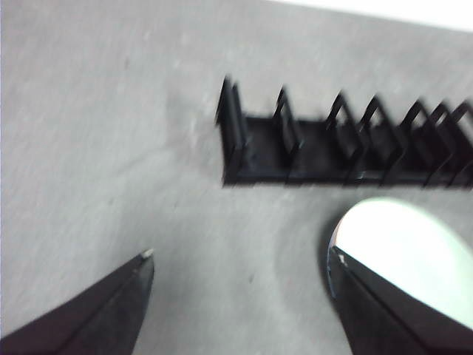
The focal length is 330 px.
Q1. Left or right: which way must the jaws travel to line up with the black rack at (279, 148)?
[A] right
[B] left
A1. [A]

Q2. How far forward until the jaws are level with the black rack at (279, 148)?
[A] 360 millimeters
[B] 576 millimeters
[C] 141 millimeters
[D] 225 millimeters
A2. [A]

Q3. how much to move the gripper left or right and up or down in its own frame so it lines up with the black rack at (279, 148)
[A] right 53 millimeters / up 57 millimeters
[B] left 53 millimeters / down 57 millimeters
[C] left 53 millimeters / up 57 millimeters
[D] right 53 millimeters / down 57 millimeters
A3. [D]

